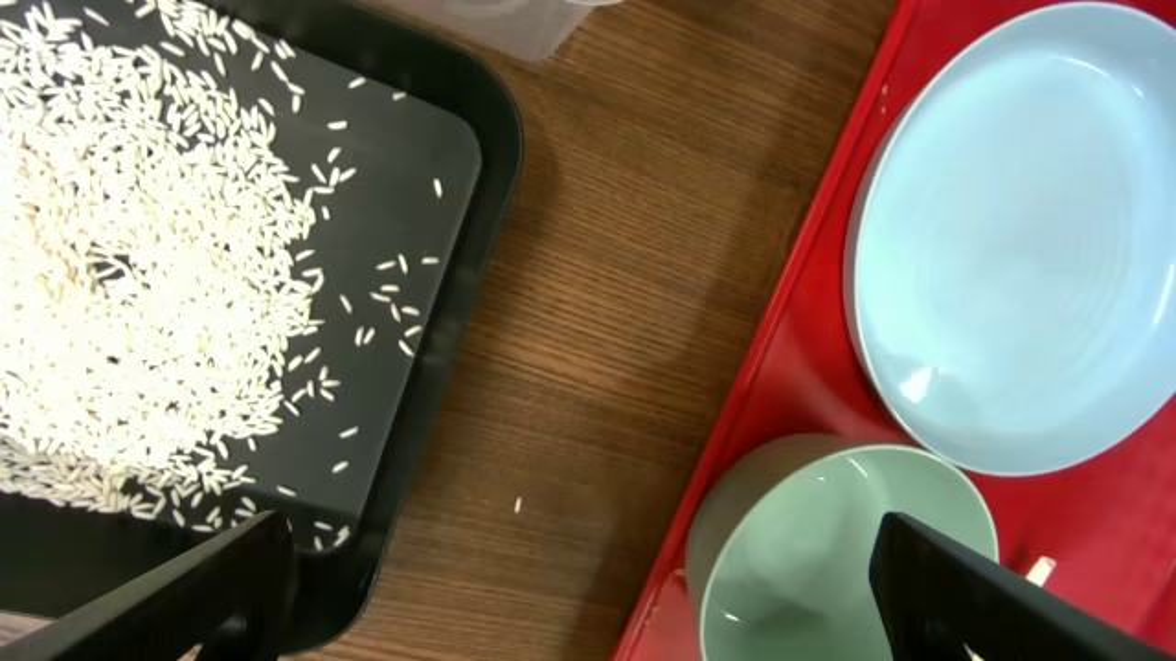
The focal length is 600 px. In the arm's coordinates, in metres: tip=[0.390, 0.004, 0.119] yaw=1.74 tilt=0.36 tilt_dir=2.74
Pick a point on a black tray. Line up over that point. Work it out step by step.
Black tray: at (460, 239)
Going straight down, the gripper lands at: (517, 371)
Error right in the image ~ -0.020 m
Error up in the image ~ 0.048 m
Image right, in the arm's axes = (cos(yaw), sin(yaw)) = (cos(1.74), sin(1.74)) = (-0.168, 0.986)
Image up, in the arm's axes = (-sin(yaw), cos(yaw)) = (-0.986, -0.168)
Move = error right * image right + error up * image up = -0.020 * (-0.168, 0.986) + 0.048 * (-0.986, -0.168) = (-0.044, -0.028) m
Goal = tip + move = (0.390, 0.004) + (-0.044, -0.028) = (0.346, -0.024) m
Distance to move = sqrt((-0.044)**2 + (-0.028)**2) = 0.052 m
Lined up already (within 0.02 m)? 0.052 >= 0.02, so no
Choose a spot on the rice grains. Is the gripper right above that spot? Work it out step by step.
Rice grains: at (127, 239)
Going straight down, the gripper lands at: (517, 371)
Error right in the image ~ -0.121 m
Error up in the image ~ 0.047 m
Image right, in the arm's axes = (cos(yaw), sin(yaw)) = (cos(1.74), sin(1.74)) = (-0.168, 0.986)
Image up, in the arm's axes = (-sin(yaw), cos(yaw)) = (-0.986, -0.168)
Move = error right * image right + error up * image up = -0.121 * (-0.168, 0.986) + 0.047 * (-0.986, -0.168) = (-0.026, -0.127) m
Goal = tip + move = (0.390, 0.004) + (-0.026, -0.127) = (0.364, -0.123) m
Distance to move = sqrt((-0.026)**2 + (-0.127)**2) = 0.130 m
Lined up (within 0.02 m)? 0.130 >= 0.02, so no
